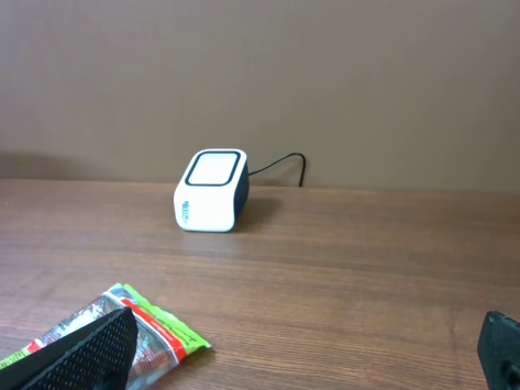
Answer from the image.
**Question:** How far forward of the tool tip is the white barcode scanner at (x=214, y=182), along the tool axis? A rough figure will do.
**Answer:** Approx. 40 cm

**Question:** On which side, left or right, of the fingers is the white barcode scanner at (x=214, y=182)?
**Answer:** Left

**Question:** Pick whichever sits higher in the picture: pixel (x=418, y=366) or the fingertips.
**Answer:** The fingertips

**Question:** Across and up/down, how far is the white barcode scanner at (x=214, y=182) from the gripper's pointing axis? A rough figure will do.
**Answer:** 14 cm left, 12 cm down

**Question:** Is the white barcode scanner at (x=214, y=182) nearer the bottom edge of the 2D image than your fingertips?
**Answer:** No

